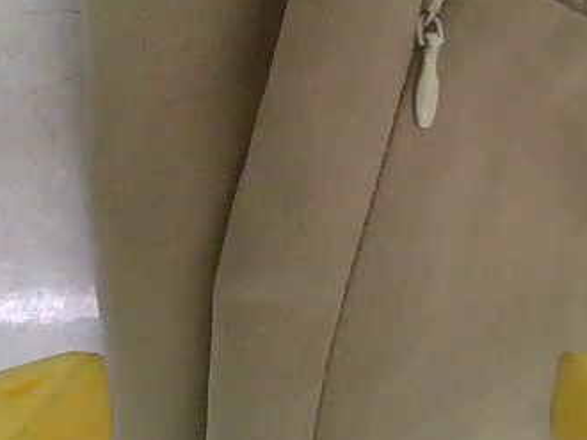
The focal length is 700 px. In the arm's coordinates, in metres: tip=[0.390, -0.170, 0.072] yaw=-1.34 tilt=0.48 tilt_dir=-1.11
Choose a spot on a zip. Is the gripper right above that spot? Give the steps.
Zip: pixel (429, 32)
Where the gripper would land: (243, 270)
Gap right in the picture ≈ 0.035 m
Gap up in the picture ≈ 0.039 m
Picture right, in the arm's axes = (cos(yaw), sin(yaw)) = (cos(-1.34), sin(-1.34)) = (0.229, -0.973)
Picture up, in the arm's axes = (-sin(yaw), cos(yaw)) = (0.973, 0.229)
Move = gap right × picture right + gap up × picture up = 0.035 × (0.229, -0.973) + 0.039 × (0.973, 0.229) = (0.046, -0.025) m
Goal = tip + move = (0.390, -0.170) + (0.046, -0.025) = (0.436, -0.195) m
Length of the move = √(0.046² + (-0.025)²) = 0.052 m
Lined up (within 0.02 m)? 0.052 ≥ 0.02, so no
